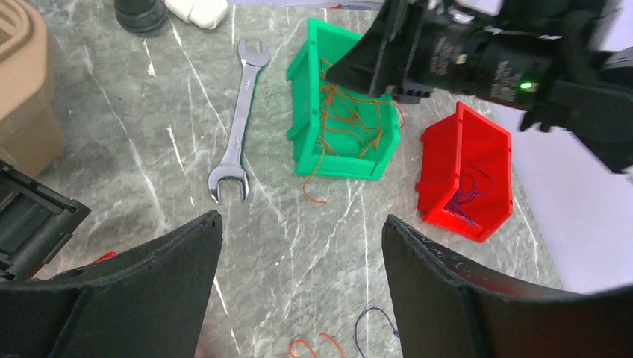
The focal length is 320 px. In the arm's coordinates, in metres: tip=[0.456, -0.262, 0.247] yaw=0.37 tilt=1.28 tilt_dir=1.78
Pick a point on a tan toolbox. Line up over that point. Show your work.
Tan toolbox: pixel (31, 136)
Where the gripper would land: (211, 263)
Offset right in the image ≈ -0.151 m
Offset up in the image ≈ 0.073 m
Image right, in the arm's axes = (cos(yaw), sin(yaw)) = (cos(0.37), sin(0.37)) = (0.932, 0.362)
Image up, in the arm's axes = (-sin(yaw), cos(yaw)) = (-0.362, 0.932)
Move = offset right × image right + offset up × image up = -0.151 × (0.932, 0.362) + 0.073 × (-0.362, 0.932) = (-0.167, 0.013) m
Goal = tip + move = (0.456, -0.262) + (-0.167, 0.013) = (0.289, -0.249) m
Distance to move = √((-0.167)² + 0.013²) = 0.168 m
Lined up before the move (within 0.02 m)? 0.168 ≥ 0.02, so no
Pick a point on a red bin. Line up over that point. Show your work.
Red bin: pixel (451, 139)
Where the gripper would land: (211, 263)
Offset right in the image ≈ 0.300 m
Offset up in the image ≈ 0.183 m
Image right, in the arm's axes = (cos(yaw), sin(yaw)) = (cos(0.37), sin(0.37)) = (0.932, 0.362)
Image up, in the arm's axes = (-sin(yaw), cos(yaw)) = (-0.362, 0.932)
Move = offset right × image right + offset up × image up = 0.300 × (0.932, 0.362) + 0.183 × (-0.362, 0.932) = (0.213, 0.279) m
Goal = tip + move = (0.456, -0.262) + (0.213, 0.279) = (0.669, 0.017) m
Distance to move = √(0.213² + 0.279²) = 0.351 m
Lined up before the move (within 0.02 m)? 0.351 ≥ 0.02, so no
